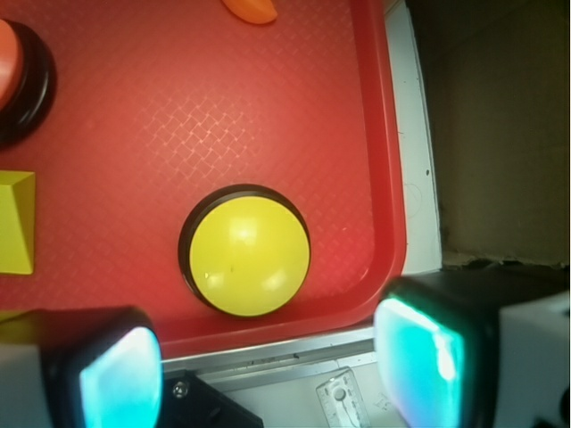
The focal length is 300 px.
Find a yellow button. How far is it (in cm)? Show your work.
Pixel: (248, 254)
Edge pixels: (178, 251), (310, 251)
Size in the image = 310 - 178 = 132 px
Real size ≈ 7.6 cm
Distance = focal length · real size / size in the image = 300 · 7.6 / 132 = 17.3 cm
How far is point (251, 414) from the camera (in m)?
0.187
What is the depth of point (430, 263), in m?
0.228
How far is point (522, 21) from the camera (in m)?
0.149
